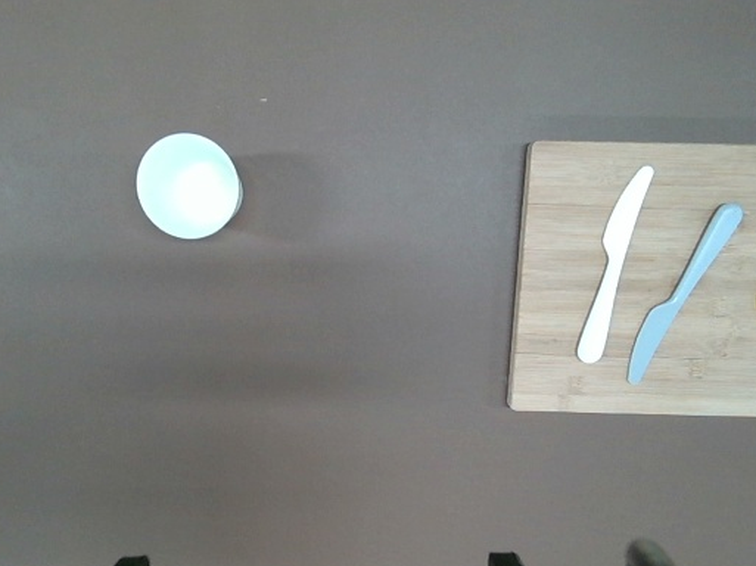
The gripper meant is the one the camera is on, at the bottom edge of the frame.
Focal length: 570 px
Where's the wooden cutting board at pixel 559,295 relative to the claw, left or right? Answer: Relative to my fingers, the wooden cutting board at pixel 559,295 is on my right.
how far is the wooden cutting board at pixel 559,295 off the gripper line vertically in the hand cam
I need it in centimeters. No need to be exact. Answer: In the gripper frame, the vertical correction needed to align with the wooden cutting board at pixel 559,295 is 7 cm up.
fingertips to the wooden cutting board at pixel 559,295, forward component along the gripper's pointing direction only, in centimeters? No need to be exact. Answer: The forward offset of the wooden cutting board at pixel 559,295 from the gripper's fingertips along the tool axis is 35 cm.
